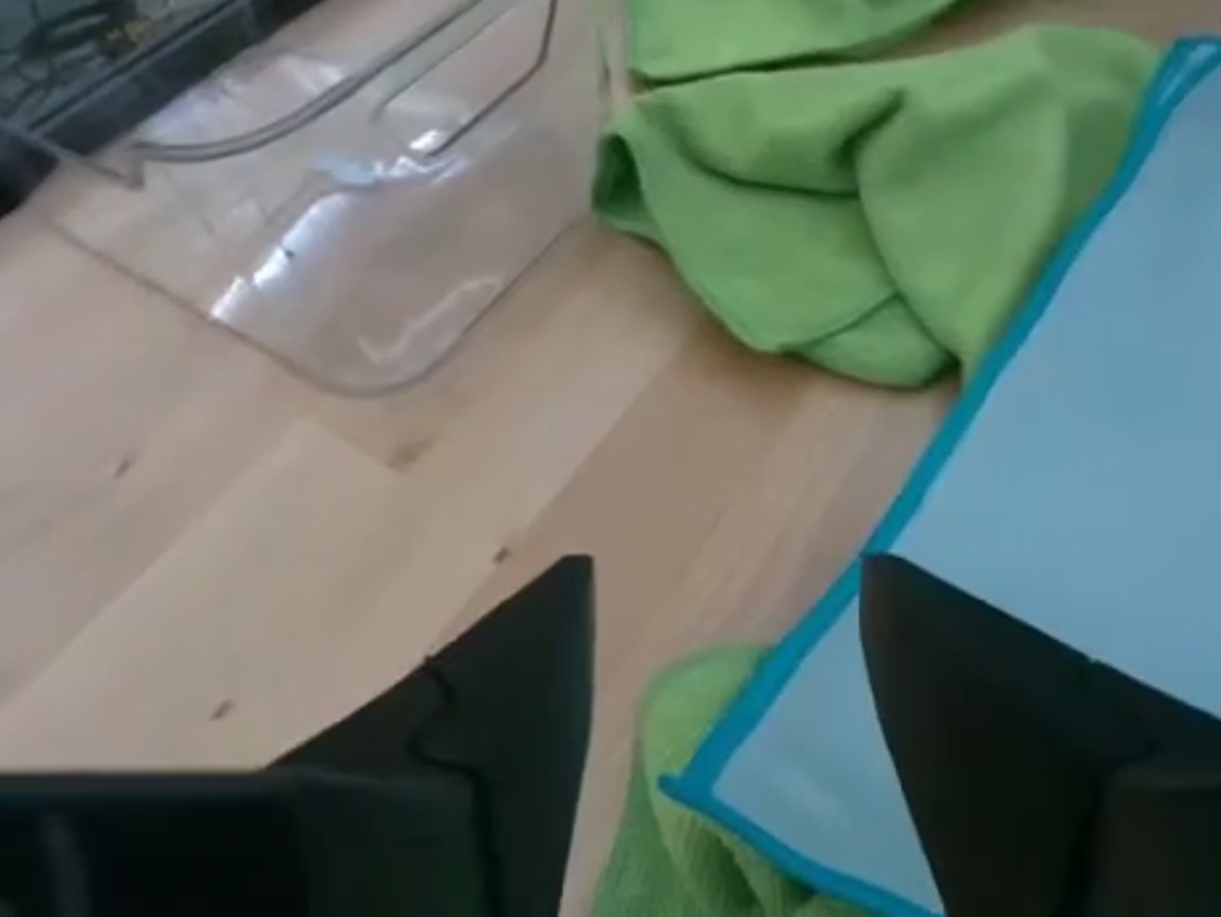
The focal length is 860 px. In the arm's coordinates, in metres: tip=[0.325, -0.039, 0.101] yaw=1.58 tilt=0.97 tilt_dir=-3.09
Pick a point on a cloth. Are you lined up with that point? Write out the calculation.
Cloth: pixel (854, 194)
Where the gripper would land if lowered vertically: (727, 765)
Offset right in the picture: about 0.055 m
Offset up in the picture: about 0.203 m
Picture right, in the arm's axes = (cos(yaw), sin(yaw)) = (cos(1.58), sin(1.58)) = (-0.009, 1.000)
Picture up, in the arm's axes = (-sin(yaw), cos(yaw)) = (-1.000, -0.009)
Move = offset right * picture right + offset up * picture up = 0.055 * (-0.009, 1.000) + 0.203 * (-1.000, -0.009) = (-0.203, 0.053) m
Goal = tip + move = (0.325, -0.039) + (-0.203, 0.053) = (0.122, 0.014) m
Distance to move = sqrt((-0.203)^2 + 0.053^2) = 0.210 m
Lined up (within 0.02 m)? 0.210 >= 0.02, so no
